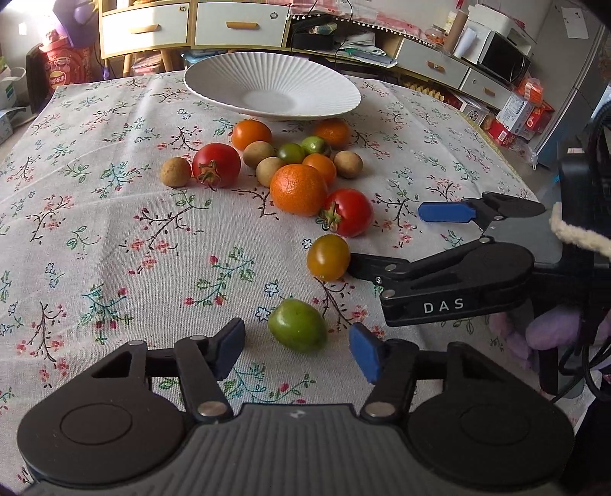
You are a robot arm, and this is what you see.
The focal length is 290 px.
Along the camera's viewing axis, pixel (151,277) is 16.8 cm out.
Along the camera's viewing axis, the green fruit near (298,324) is 14.6 cm out.
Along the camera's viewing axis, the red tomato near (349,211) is 19.9 cm out.
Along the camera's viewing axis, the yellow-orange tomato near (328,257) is 17.8 cm out.
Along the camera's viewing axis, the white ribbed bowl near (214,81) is 28.7 cm out.
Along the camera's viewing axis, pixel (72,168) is 20.5 cm out.
